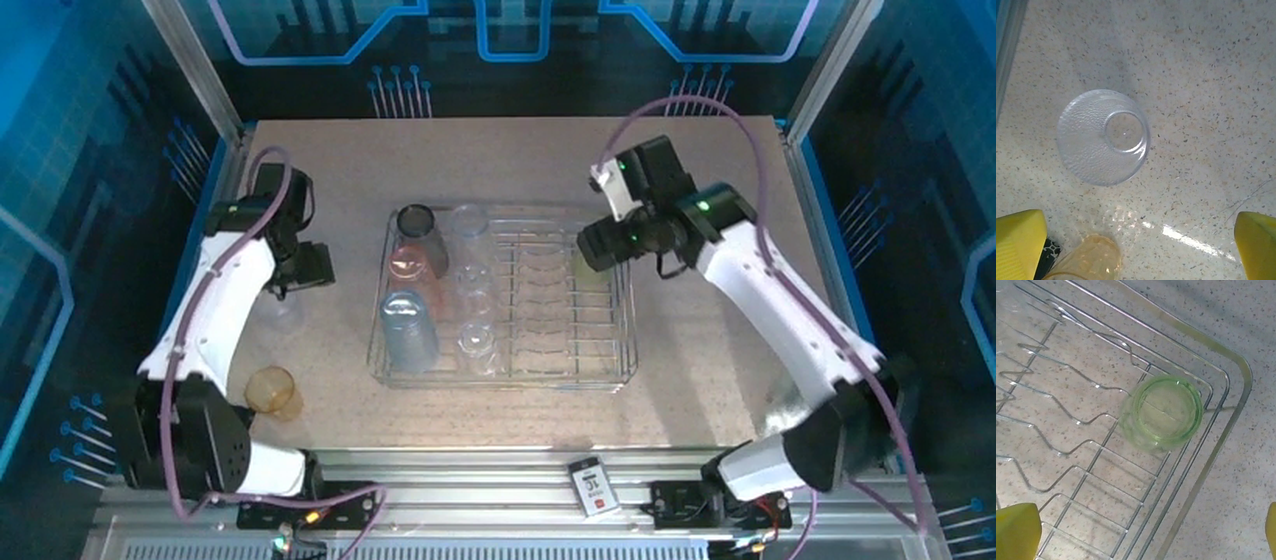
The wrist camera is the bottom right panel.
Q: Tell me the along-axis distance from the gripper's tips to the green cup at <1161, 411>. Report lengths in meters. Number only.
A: 0.121
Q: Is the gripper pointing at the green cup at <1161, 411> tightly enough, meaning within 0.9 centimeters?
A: No.
